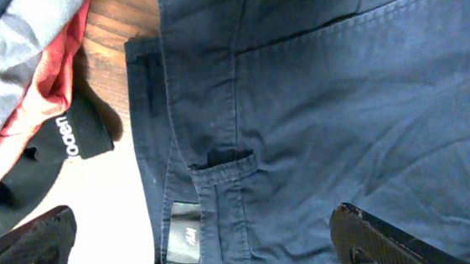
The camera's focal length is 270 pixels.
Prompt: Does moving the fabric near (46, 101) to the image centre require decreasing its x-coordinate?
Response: No

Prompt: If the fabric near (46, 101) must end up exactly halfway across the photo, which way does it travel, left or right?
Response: Right

